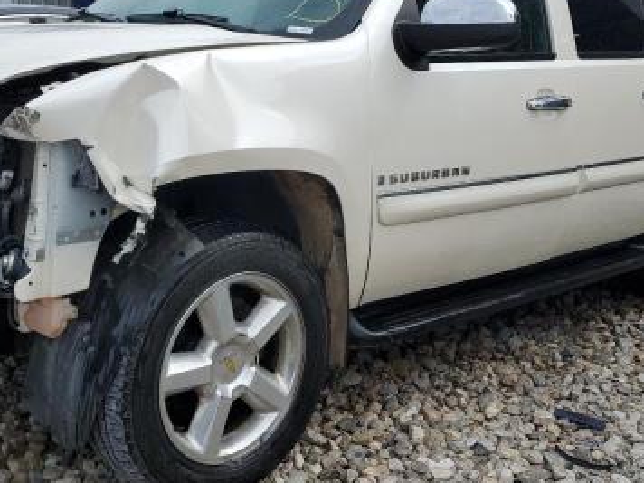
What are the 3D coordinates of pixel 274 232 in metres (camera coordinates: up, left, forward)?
(0.03, 0.15, 2.76)

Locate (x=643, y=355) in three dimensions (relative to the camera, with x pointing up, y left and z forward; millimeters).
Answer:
(-537, -1514, 4340)

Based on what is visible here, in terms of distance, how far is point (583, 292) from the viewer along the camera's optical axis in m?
5.24

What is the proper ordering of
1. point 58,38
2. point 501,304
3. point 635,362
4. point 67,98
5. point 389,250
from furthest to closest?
point 635,362
point 501,304
point 389,250
point 58,38
point 67,98

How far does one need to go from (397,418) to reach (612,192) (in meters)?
1.50

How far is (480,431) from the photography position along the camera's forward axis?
3396mm

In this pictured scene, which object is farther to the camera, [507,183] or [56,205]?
[507,183]

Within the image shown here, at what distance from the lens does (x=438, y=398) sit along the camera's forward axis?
3626 mm

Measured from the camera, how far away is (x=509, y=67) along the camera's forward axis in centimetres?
339

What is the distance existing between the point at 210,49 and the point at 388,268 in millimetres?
1023

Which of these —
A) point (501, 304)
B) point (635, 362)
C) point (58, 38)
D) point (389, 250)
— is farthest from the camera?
point (635, 362)

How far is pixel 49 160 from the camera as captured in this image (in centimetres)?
215

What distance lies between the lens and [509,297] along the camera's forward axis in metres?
3.65

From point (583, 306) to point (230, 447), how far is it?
2.86 meters

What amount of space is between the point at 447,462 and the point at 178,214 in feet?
4.30

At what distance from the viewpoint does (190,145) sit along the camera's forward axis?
2308 mm

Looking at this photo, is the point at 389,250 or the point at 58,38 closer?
the point at 58,38

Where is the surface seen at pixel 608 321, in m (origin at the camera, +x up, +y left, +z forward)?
(-0.41, -1.50, 4.78)

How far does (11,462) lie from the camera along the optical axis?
2.86m

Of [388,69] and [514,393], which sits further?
[514,393]

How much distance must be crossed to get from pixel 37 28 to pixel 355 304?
4.86 feet

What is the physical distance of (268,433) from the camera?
9.16ft

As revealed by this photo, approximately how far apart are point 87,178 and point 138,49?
437 millimetres
